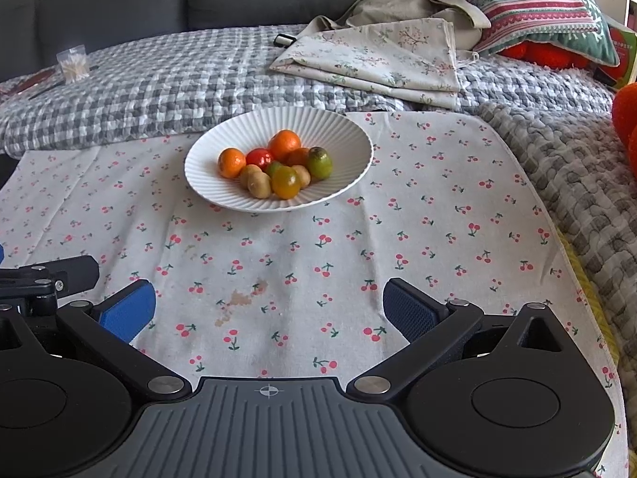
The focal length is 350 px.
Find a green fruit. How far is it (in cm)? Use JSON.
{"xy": [317, 163], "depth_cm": 36.7}
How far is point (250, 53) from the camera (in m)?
0.668
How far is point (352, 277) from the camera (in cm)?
29.8
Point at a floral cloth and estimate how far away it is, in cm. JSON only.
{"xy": [265, 295], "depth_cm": 29.5}
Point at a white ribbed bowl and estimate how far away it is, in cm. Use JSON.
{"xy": [346, 142], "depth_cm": 41.7}
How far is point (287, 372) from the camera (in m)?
0.237
